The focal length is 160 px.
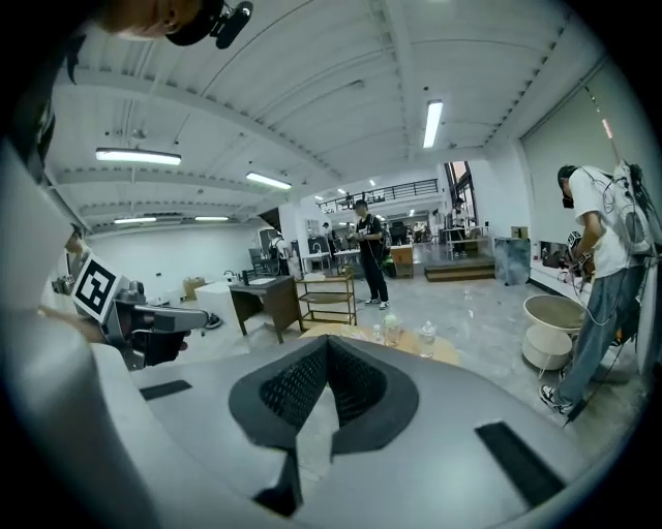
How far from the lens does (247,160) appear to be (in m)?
2.45

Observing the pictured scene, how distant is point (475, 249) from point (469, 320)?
3274 mm

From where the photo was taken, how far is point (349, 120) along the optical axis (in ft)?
6.10

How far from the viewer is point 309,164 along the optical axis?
2.78 m

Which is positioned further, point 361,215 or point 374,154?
point 374,154

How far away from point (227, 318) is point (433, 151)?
545.5 cm

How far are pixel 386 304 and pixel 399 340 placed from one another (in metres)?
1.49

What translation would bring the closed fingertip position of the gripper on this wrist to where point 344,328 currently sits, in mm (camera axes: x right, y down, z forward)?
(88, 330, 741)

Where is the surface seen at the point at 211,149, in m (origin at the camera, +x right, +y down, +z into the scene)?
(-1.901, -1.785, 1.810)

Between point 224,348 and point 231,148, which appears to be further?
point 231,148

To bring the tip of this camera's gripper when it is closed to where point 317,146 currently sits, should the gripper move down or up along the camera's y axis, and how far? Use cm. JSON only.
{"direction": "up", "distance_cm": 213.5}

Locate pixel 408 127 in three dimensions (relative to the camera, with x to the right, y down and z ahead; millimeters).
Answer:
(1251, -2162, 1918)

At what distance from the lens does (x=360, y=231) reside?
2.16 meters

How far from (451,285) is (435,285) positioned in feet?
0.96

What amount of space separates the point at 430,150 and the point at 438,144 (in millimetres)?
294

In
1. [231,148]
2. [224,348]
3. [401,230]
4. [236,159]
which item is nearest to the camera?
[224,348]

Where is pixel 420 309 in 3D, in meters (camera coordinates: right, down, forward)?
(1.266, 0.687, 1.979)

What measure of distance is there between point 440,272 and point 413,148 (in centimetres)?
265.3

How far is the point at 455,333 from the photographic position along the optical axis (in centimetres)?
130.5

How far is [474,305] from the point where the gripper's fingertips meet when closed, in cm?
259.0

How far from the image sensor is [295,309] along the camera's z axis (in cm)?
186.7

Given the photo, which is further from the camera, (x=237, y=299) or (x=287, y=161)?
(x=287, y=161)

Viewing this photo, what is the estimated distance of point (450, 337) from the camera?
4.174 feet

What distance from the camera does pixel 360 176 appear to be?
12.212 feet

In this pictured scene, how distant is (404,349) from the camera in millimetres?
762

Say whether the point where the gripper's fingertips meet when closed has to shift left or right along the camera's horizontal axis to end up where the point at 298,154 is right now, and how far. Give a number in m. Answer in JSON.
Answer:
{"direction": "left", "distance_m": 0.554}

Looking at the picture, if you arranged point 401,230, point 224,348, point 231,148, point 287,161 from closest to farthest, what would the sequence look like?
point 224,348 < point 231,148 < point 287,161 < point 401,230
